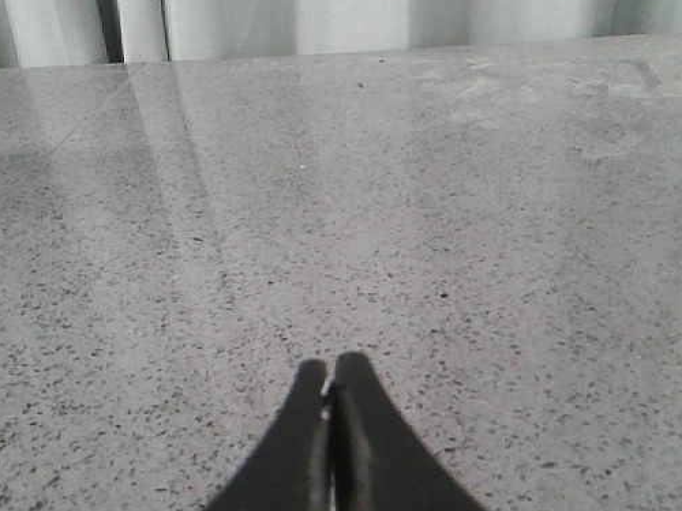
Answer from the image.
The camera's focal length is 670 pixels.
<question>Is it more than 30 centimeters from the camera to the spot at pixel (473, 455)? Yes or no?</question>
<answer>no</answer>
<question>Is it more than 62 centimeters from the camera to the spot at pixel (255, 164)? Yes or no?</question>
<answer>no</answer>
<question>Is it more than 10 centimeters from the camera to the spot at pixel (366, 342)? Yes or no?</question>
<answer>yes</answer>
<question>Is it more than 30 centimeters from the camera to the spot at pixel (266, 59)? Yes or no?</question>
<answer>yes</answer>
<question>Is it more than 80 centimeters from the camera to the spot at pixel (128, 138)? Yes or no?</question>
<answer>no</answer>
